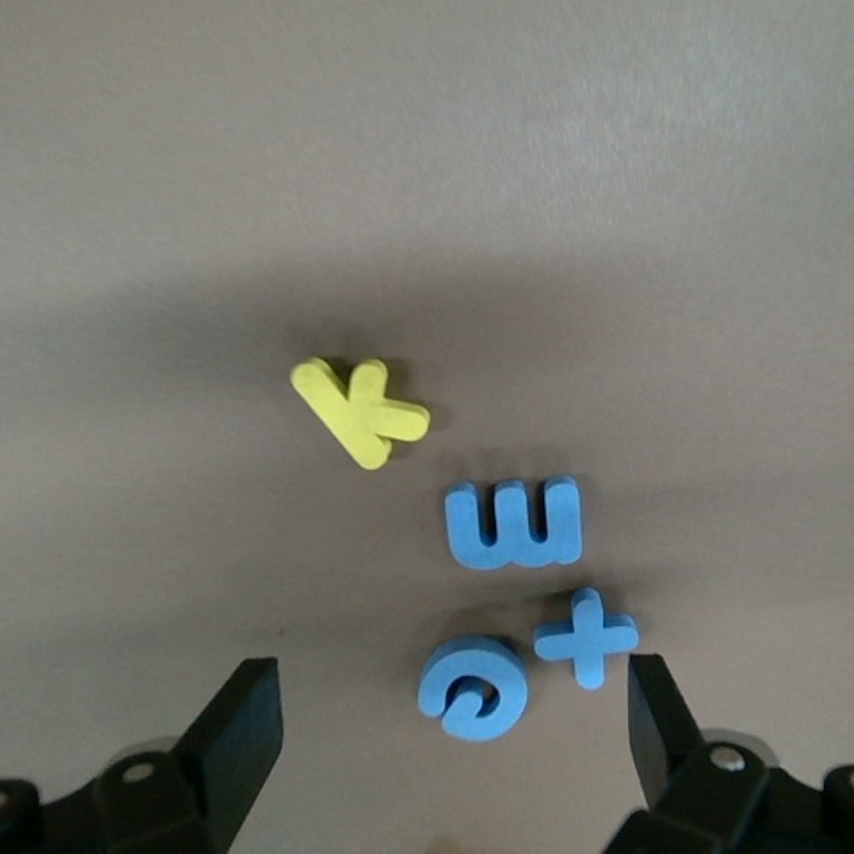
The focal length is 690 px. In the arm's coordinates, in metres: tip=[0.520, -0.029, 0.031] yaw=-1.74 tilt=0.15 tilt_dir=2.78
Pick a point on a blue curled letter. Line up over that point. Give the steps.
Blue curled letter: at (472, 684)
Going straight down, the gripper lands at: (463, 599)
Error right in the picture: about 0.002 m
Error up in the picture: about -0.026 m
Picture right, in the arm's axes = (cos(yaw), sin(yaw)) = (cos(-1.74), sin(-1.74)) = (-0.168, -0.986)
Picture up, in the arm's axes = (-sin(yaw), cos(yaw)) = (0.986, -0.168)
Move = error right * picture right + error up * picture up = 0.002 * (-0.168, -0.986) + (-0.026) * (0.986, -0.168) = (-0.026, 0.002) m
New position = tip + move = (0.520, -0.029) + (-0.026, 0.002) = (0.494, -0.027) m
Distance to move = sqrt((-0.026)^2 + 0.002^2) = 0.026 m
Lined up before the move (within 0.02 m)? 0.026 >= 0.02, so no
